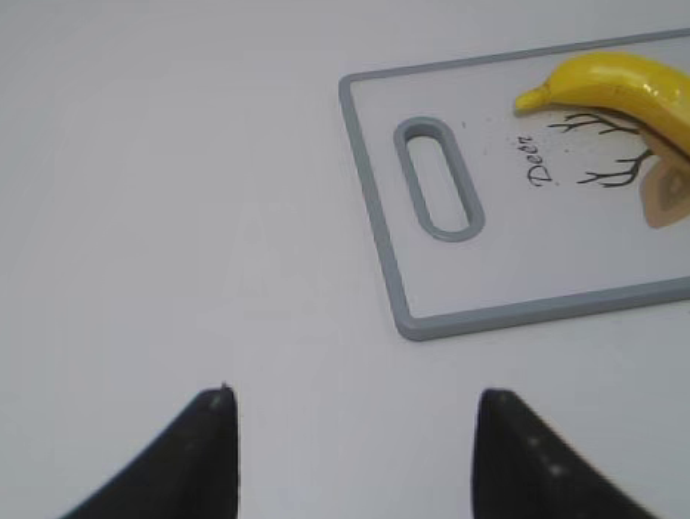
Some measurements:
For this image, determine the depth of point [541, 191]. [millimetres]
Looks like 454 millimetres.
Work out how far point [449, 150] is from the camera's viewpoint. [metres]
Its depth is about 0.480 metres.
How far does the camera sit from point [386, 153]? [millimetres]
The camera is 482 millimetres from point [386, 153].
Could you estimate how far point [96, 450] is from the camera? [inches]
About 14.4 inches from the camera.
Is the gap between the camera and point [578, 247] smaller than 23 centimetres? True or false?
false
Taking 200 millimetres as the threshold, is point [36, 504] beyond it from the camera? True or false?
true
